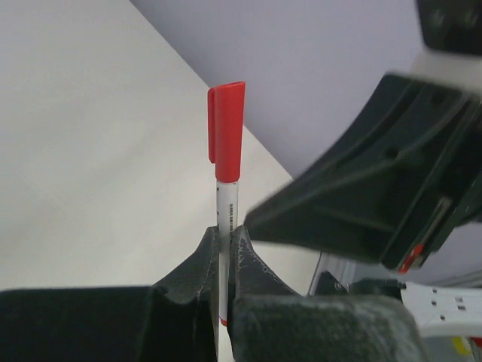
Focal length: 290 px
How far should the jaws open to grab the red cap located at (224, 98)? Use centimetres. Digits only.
1.3

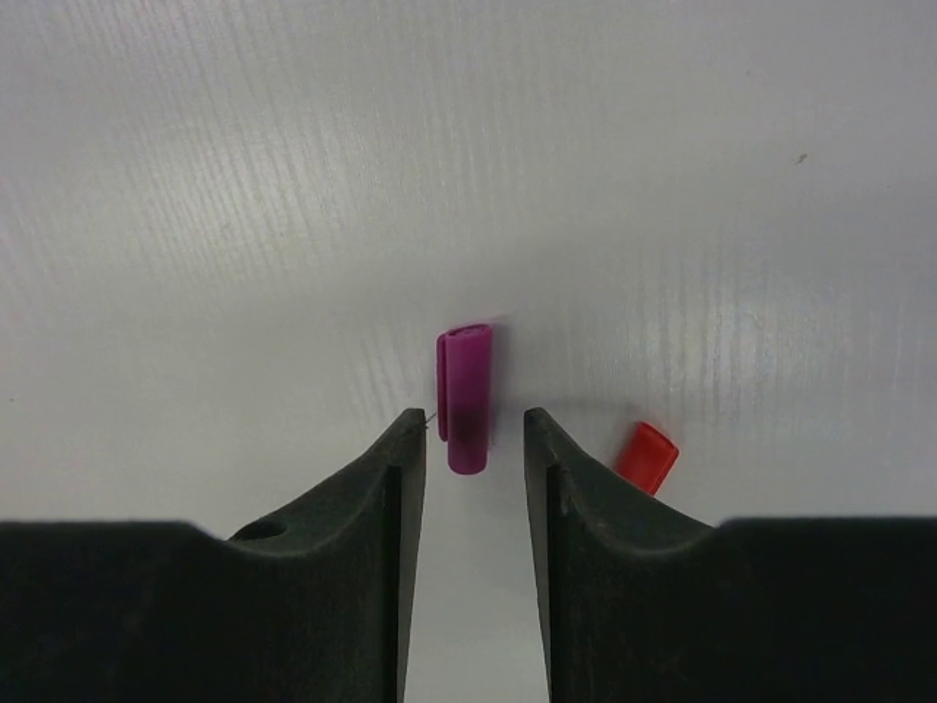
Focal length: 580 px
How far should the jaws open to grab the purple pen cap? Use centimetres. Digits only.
1.4

